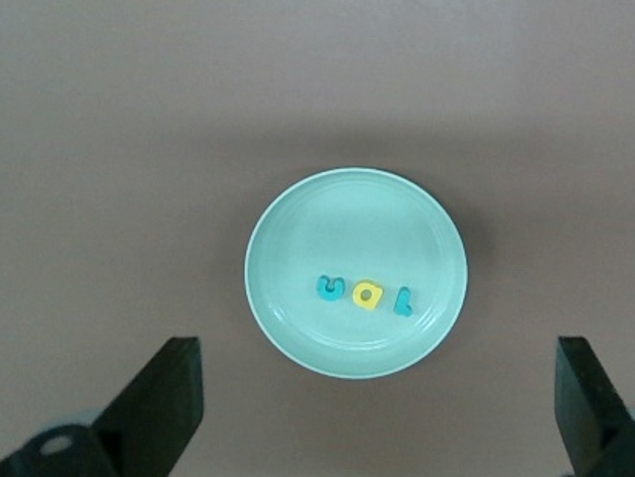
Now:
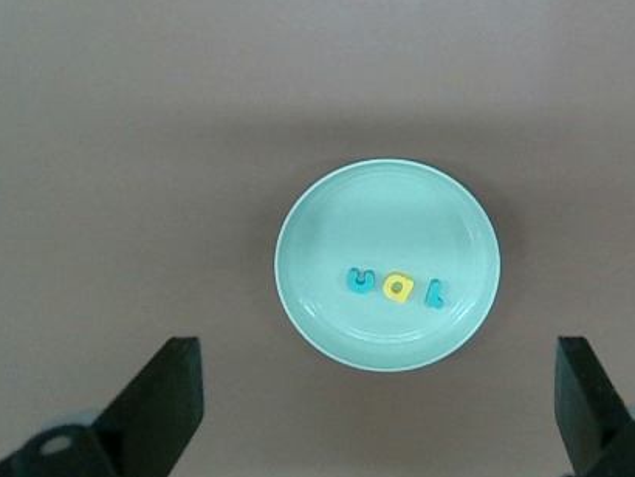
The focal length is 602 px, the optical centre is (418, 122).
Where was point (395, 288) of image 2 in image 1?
[364, 296]
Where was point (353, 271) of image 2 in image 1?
[324, 279]
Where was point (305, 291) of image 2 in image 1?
[276, 298]
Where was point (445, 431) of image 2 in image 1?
[414, 439]
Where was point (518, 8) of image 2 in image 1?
[486, 21]
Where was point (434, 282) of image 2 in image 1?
[403, 290]
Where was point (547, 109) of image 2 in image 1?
[515, 120]
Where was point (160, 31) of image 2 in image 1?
[135, 41]
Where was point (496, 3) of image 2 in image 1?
[464, 16]
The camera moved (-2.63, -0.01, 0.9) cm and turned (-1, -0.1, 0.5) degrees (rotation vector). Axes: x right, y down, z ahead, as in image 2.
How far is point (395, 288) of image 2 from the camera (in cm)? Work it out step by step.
Same point in image 1: (364, 296)
Lens distortion: small
Without the rotation = (364, 296) rotated by (1, 0.1, -0.5) degrees = (367, 285)
Shift in x = 367 - 395 = -28 px
Pixels from centre = 367 - 418 = -51 px
Depth = (focal length * move right - pixels from centre * move ahead) / shift = (602 * (-2.63) - (-51) * 0.9) / (-28) = (-1583.26 - (-45.9)) / (-28) = -1537.36 / (-28) = 54.9 cm
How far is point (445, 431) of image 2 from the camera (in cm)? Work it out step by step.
Same point in image 1: (414, 439)
Lens distortion: small
Without the rotation = (414, 439) rotated by (1, 0.1, -0.5) degrees = (418, 426)
Shift in x = 418 - 445 = -27 px
Pixels from centre = 418 - 418 = 0 px
Depth = (focal length * move right - pixels from centre * move ahead) / shift = (602 * (-2.63) - 0 * 0.9) / (-27) = (-1583.26 - 0) / (-27) = -1583.26 / (-27) = 58.6 cm
